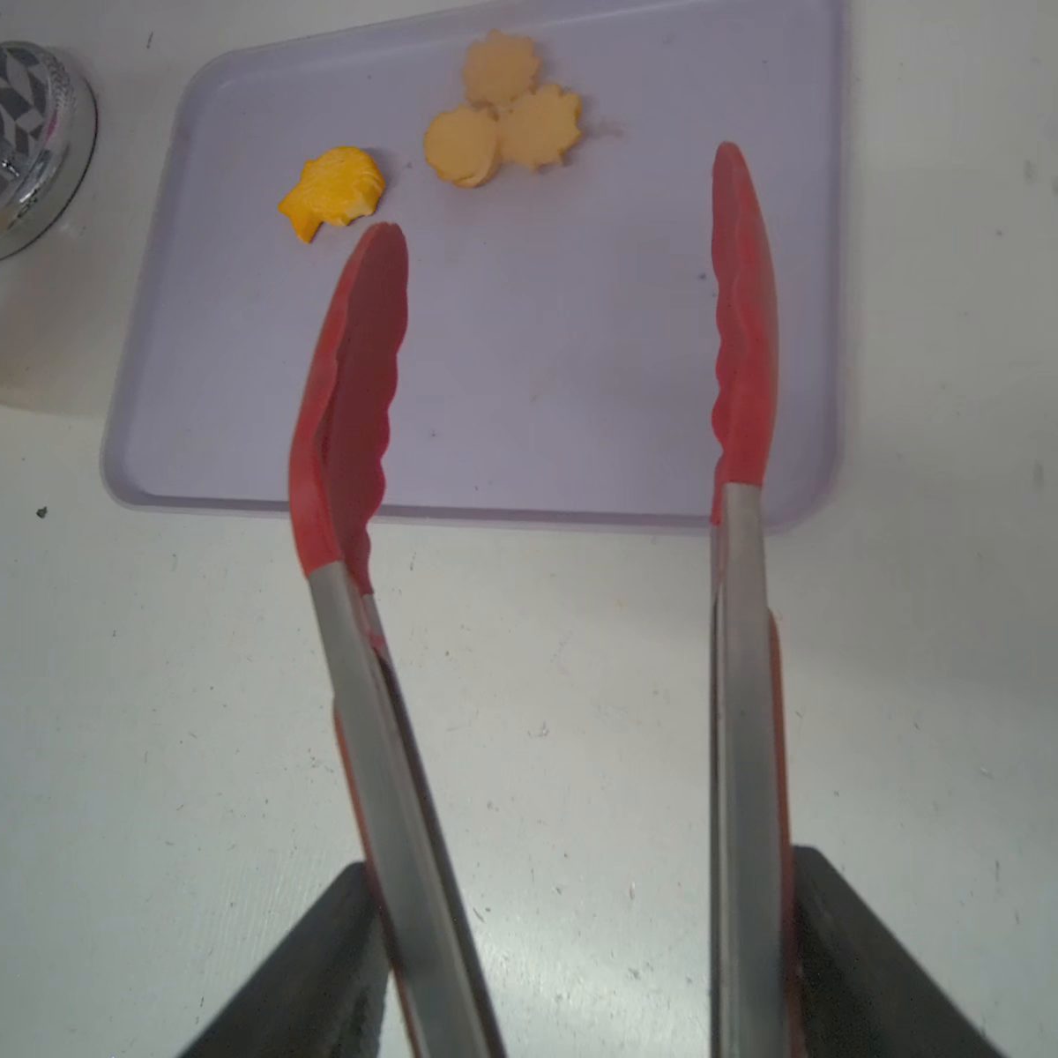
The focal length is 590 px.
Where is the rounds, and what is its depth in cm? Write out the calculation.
Pixel: (506, 125)
Opposite edges: (539, 85), (539, 167)
Size in pixels = 167 − 85 = 82 px
True size ≈ 4.1 cm
Depth = focal length × true size / size in pixels = 590 × 4.1 / 82 = 29.5 cm
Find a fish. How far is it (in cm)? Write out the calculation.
Pixel: (332, 190)
Opposite edges: (286, 215), (377, 168)
Size in pixels = √((377 − 286)² + (215 − 168)²) = 102 px
True size ≈ 5.6 cm
Depth = focal length × true size / size in pixels = 590 × 5.6 / 102 = 32.4 cm
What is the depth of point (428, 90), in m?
0.32
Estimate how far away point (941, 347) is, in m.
0.24
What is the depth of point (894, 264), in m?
0.25
